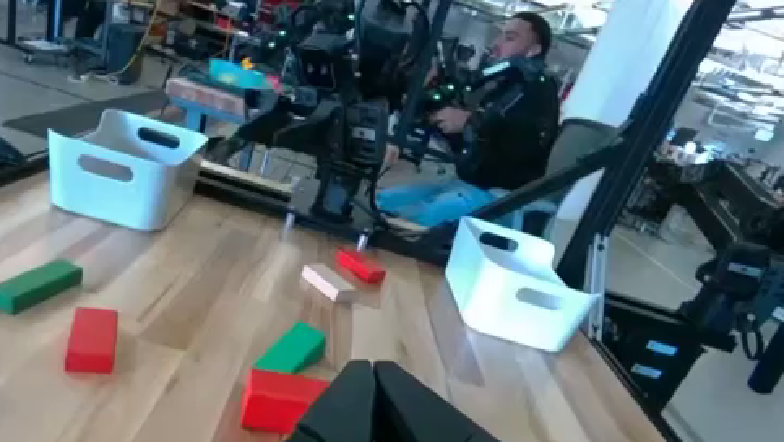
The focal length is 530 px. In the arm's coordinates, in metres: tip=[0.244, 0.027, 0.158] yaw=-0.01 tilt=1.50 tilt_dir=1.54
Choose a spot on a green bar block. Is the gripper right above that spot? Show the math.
Green bar block: at (17, 293)
Going straight down, the gripper lands: below the picture
Error right in the picture ≈ -0.212 m
Error up in the picture ≈ 0.266 m
Picture right, in the arm's axes = (cos(yaw), sin(yaw)) = (cos(-0.01), sin(-0.01)) = (1.000, -0.010)
Picture up, in the arm's axes = (-sin(yaw), cos(yaw)) = (0.010, 1.000)
Move = error right * picture right + error up * picture up = -0.212 * (1.000, -0.010) + 0.266 * (0.010, 1.000) = (-0.209, 0.268) m
Goal = tip + move = (0.244, 0.027) + (-0.209, 0.268) = (0.035, 0.295) m
Distance to move = sqrt((-0.209)^2 + 0.268^2) = 0.340 m
Lined up (within 0.02 m)? 0.340 >= 0.02, so no
